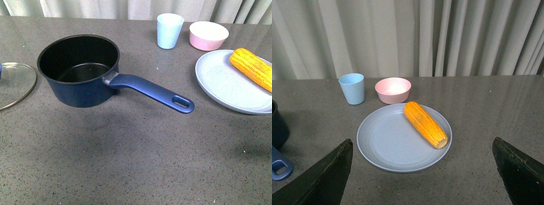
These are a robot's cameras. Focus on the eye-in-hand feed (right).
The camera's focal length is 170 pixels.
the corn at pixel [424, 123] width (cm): 4.7
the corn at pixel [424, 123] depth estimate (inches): 16.0
